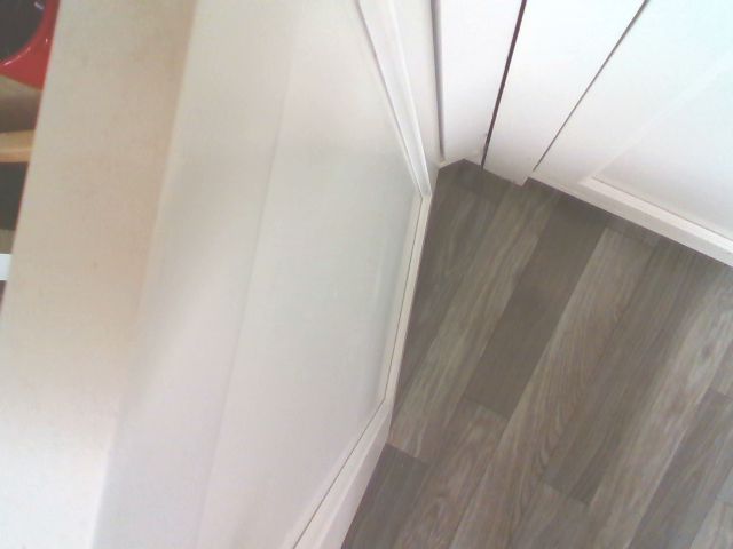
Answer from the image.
What's the distance to the point at (x=716, y=464) from the camera position?
A: 365.8 cm
B: 40.6 cm
C: 84.4 cm
D: 175.7 cm
C
What's the distance to the point at (x=443, y=436) from the camera position?
A: 162.5 cm
B: 48.0 cm
C: 88.3 cm
C
What's the distance to the point at (x=446, y=327) from the camera position?
A: 379.8 cm
B: 88.3 cm
C: 183.1 cm
D: 787.8 cm
B
What's the distance to the point at (x=662, y=289) from the camera position?
A: 27.2 cm
B: 48.2 cm
C: 15.4 cm
D: 85.2 cm
D
What's the distance to the point at (x=676, y=416) from the camera position?
A: 39.7 cm
B: 85.0 cm
C: 181.9 cm
D: 18.5 cm
B
What's the distance to the point at (x=458, y=185) from the camera position?
A: 87.9 cm
B: 158.1 cm
A
What is the distance between the camera and the point at (x=440, y=309)?
A: 43.3 cm
B: 180.4 cm
C: 88.4 cm
D: 368.3 cm
C
Now find how far the point at (x=662, y=289) is from the point at (x=443, y=436).
A: 12.4 cm
B: 20.0 cm
C: 32.4 cm
C
